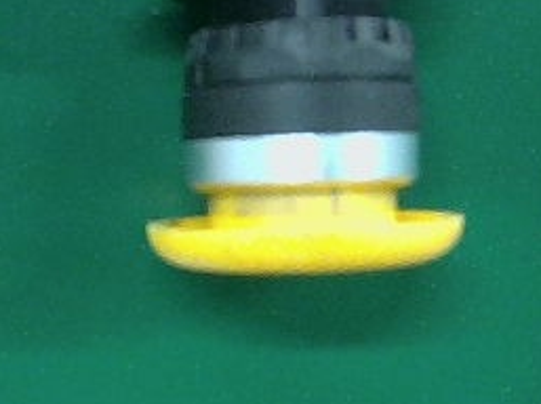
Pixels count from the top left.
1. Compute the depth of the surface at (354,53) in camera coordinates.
Roughly 4.6 inches.
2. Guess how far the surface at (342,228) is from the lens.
Roughly 4.6 inches.
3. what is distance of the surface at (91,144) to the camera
Roughly 5.3 inches.
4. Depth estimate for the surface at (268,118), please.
Roughly 4.6 inches.
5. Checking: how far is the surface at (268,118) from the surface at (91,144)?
Roughly 1.2 inches.
